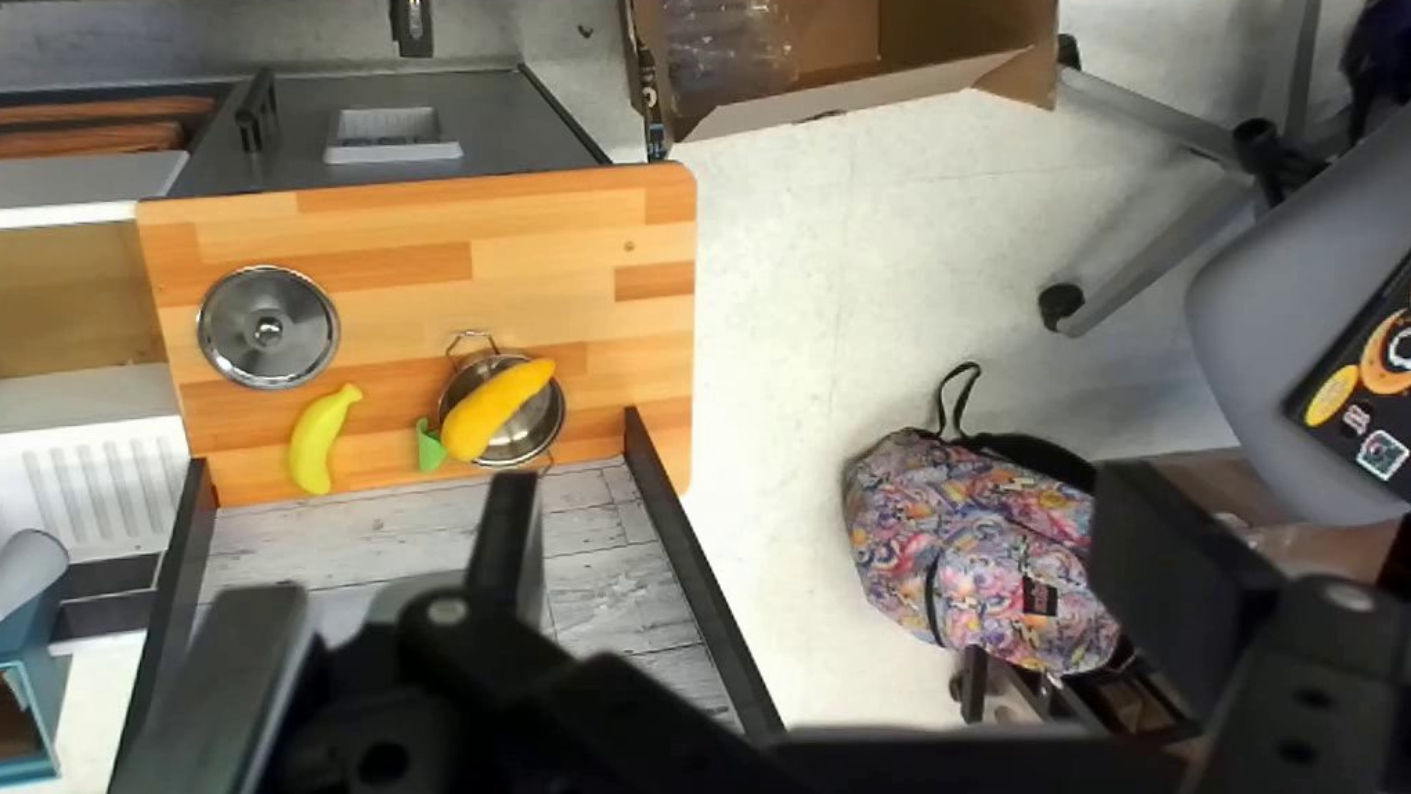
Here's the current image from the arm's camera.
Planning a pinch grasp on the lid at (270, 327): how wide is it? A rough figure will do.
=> 9 centimeters.
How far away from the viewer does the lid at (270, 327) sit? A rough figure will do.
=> 71 centimeters.
